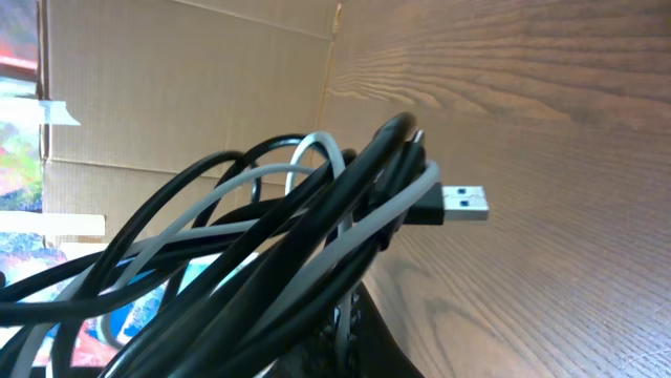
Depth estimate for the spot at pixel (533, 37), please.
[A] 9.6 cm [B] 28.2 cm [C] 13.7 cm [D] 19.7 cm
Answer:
[B]
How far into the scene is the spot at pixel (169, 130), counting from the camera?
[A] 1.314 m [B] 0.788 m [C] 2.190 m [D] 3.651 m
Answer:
[B]
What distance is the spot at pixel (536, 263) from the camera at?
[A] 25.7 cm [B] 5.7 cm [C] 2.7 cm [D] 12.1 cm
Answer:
[A]
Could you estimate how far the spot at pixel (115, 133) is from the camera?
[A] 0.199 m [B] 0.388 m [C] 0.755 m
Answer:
[C]
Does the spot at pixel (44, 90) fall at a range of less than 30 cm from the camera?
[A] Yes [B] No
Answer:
[B]
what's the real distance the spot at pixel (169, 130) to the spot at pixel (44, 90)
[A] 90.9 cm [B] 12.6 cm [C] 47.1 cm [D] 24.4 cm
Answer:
[D]
